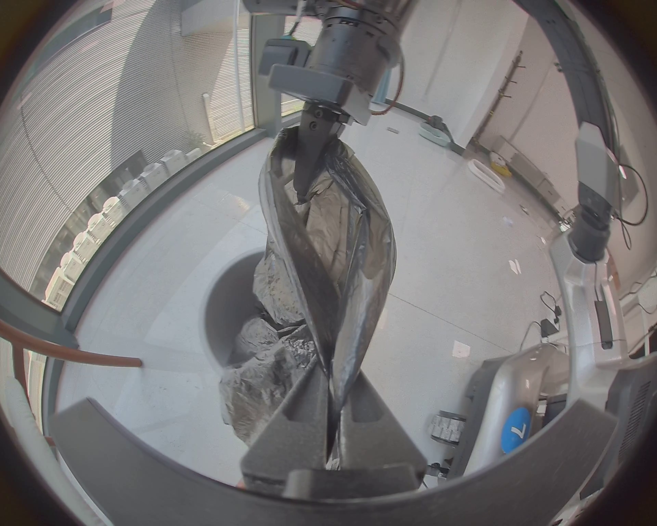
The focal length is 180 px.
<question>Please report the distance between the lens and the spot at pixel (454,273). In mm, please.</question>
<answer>641 millimeters.</answer>
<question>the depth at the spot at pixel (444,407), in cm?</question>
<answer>38 centimeters.</answer>
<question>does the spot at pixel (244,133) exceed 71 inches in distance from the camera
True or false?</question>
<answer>False.</answer>
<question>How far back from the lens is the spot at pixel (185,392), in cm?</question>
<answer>32 centimeters.</answer>
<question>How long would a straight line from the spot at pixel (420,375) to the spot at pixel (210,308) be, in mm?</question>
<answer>552 millimeters.</answer>
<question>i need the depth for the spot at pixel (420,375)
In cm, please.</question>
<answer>43 centimeters.</answer>
